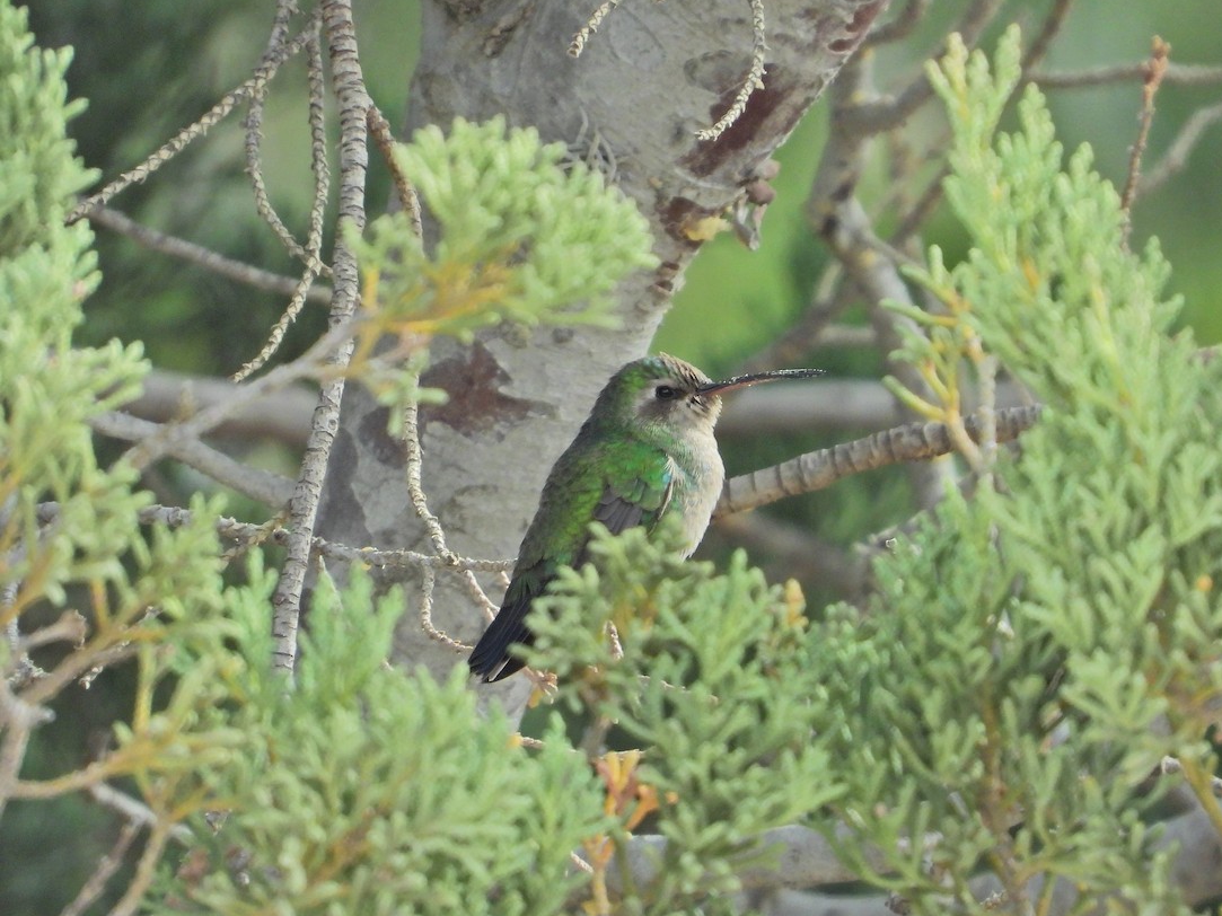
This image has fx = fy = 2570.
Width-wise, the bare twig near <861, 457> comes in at 0.6cm.
